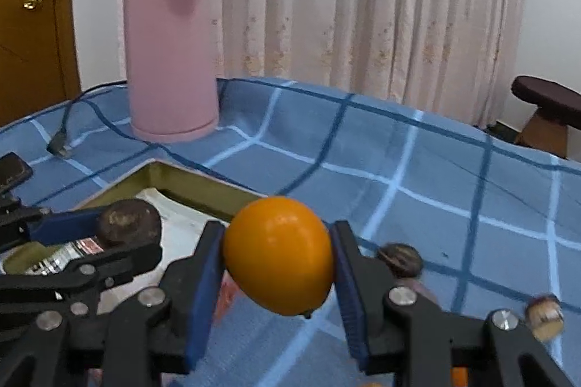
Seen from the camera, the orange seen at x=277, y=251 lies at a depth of ten centimetres.
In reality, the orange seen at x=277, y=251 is three centimetres wide.
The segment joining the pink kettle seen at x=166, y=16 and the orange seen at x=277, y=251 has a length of thirty-nine centimetres.
